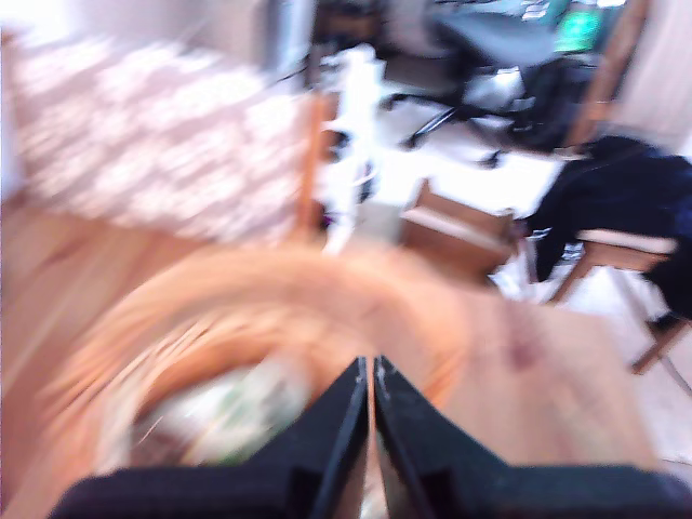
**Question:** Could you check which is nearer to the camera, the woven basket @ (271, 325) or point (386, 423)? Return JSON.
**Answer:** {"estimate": "point (386, 423)"}

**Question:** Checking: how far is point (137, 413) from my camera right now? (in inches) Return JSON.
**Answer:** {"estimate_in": 10.6}

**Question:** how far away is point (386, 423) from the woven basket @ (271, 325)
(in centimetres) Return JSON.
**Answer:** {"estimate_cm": 22.6}

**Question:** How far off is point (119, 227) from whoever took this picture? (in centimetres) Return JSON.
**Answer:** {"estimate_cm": 51.6}

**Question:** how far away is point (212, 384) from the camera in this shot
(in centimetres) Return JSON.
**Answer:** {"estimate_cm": 30.9}

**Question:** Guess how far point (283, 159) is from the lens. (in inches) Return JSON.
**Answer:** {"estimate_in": 19.2}

